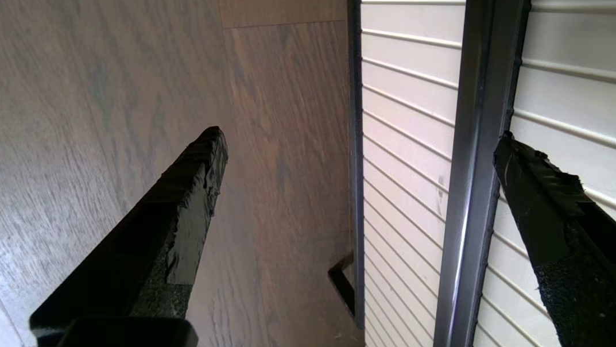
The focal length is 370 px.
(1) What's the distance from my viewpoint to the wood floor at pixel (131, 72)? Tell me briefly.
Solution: Somewhere near 35 centimetres.
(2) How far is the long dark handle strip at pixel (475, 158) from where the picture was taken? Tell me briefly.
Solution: Somewhere near 17 centimetres.
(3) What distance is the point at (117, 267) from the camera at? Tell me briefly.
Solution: Estimated at 7 centimetres.
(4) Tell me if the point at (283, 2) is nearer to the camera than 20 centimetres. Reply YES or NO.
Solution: NO
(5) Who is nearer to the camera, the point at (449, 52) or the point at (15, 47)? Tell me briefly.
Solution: Should be the point at (449, 52).
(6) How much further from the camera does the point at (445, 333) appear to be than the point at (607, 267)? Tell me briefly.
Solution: 15 centimetres.
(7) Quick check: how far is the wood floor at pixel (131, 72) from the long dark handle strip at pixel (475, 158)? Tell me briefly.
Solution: About 31 centimetres, straight-line.
